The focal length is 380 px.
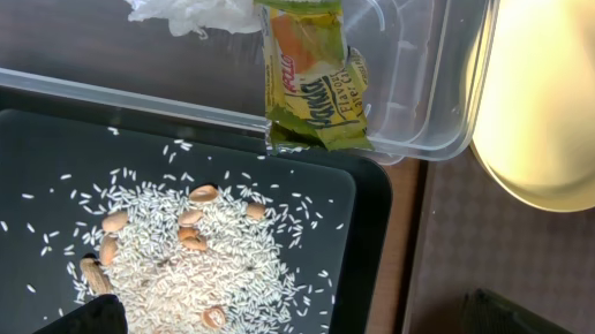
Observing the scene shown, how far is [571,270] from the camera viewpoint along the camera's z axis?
32.3 cm

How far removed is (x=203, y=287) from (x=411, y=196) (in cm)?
16.9

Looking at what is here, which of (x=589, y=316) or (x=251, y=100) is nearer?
(x=251, y=100)

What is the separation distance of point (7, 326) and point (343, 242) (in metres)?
0.234

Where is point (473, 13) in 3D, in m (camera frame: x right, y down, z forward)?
(0.088, -0.077, 0.191)

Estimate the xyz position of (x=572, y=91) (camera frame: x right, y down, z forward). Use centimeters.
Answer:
(22.7, -6.2, 31.3)

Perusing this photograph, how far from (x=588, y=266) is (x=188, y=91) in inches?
14.36

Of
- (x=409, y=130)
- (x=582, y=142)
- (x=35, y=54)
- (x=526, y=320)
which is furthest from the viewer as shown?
(x=582, y=142)

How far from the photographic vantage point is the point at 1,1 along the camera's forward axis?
0.754ft

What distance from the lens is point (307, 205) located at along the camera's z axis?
27.4cm

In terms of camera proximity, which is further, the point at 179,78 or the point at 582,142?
the point at 582,142

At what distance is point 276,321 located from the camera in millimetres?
272

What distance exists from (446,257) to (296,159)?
14.6cm

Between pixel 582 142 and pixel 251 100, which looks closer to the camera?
pixel 251 100

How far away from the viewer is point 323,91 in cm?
17.5

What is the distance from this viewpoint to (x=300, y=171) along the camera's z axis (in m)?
0.272

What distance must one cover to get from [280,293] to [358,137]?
163mm

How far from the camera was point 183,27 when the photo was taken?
0.227 meters

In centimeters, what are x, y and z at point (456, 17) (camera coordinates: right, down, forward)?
(8.5, -8.0, 20.5)

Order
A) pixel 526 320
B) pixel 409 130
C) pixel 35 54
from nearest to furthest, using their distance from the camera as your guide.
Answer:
pixel 526 320 < pixel 35 54 < pixel 409 130

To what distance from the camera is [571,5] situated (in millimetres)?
302

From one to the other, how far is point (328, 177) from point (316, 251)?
5.5cm

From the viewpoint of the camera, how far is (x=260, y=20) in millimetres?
237
